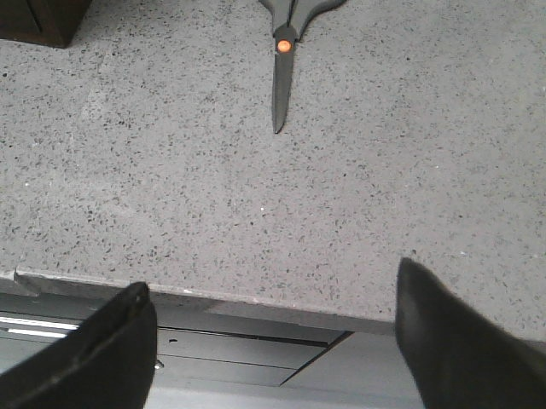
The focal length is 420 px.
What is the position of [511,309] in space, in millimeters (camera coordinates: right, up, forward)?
(143, -68, 251)

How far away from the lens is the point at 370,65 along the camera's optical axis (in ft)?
1.118

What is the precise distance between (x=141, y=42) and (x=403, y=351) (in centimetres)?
30.0

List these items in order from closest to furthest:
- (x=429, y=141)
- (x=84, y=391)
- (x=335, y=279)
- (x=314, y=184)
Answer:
(x=84, y=391) → (x=335, y=279) → (x=314, y=184) → (x=429, y=141)

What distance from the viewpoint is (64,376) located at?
71mm

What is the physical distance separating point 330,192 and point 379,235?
0.042 metres

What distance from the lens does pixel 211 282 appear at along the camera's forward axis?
242 millimetres

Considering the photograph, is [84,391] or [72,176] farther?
[72,176]

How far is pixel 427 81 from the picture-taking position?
338mm

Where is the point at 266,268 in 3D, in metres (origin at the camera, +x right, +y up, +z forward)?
(-0.002, -0.044, 0.249)

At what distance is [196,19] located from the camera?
347 millimetres

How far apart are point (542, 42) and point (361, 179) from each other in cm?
23.6

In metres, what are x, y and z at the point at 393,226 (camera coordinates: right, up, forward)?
(0.079, -0.020, 0.271)

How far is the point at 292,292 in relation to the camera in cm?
24.4

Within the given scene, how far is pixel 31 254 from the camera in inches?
9.49

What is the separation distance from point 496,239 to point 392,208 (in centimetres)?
6.9

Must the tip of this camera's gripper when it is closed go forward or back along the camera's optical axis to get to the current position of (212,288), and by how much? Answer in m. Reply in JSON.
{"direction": "forward", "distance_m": 0.124}

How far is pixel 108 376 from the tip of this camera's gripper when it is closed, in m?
0.047

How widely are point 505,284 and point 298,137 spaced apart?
0.161 m

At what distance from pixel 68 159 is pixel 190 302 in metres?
0.122

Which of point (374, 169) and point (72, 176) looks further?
point (374, 169)

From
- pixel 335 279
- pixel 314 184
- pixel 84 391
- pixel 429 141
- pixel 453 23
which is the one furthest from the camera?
pixel 453 23

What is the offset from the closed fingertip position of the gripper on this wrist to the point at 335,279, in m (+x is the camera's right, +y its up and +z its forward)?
(0.036, -0.018, 0.134)

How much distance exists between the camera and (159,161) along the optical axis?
0.278 m

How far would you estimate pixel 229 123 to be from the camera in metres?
0.298

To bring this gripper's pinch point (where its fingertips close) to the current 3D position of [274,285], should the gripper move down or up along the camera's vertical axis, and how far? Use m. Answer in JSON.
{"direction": "down", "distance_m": 0.021}

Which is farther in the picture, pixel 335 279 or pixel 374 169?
pixel 374 169
